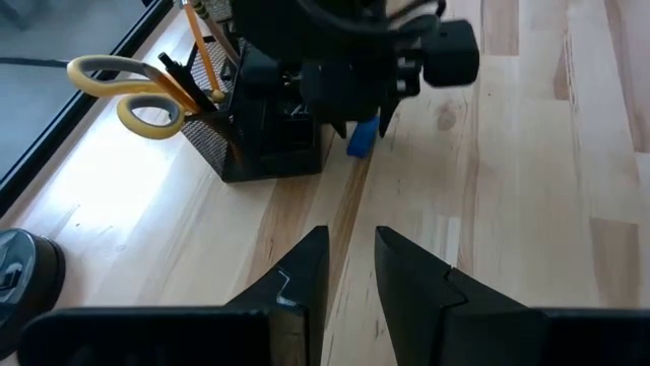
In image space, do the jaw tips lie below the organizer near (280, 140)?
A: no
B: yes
B
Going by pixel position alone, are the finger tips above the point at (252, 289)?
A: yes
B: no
A
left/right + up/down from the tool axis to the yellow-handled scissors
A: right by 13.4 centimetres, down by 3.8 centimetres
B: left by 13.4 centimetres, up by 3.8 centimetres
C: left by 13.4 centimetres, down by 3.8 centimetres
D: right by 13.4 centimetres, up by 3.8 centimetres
B
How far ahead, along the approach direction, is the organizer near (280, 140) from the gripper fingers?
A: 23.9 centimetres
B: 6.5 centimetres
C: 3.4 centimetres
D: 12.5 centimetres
A
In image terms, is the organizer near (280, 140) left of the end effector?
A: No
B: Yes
B
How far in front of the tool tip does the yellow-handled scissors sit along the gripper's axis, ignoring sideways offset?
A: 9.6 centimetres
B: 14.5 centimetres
B
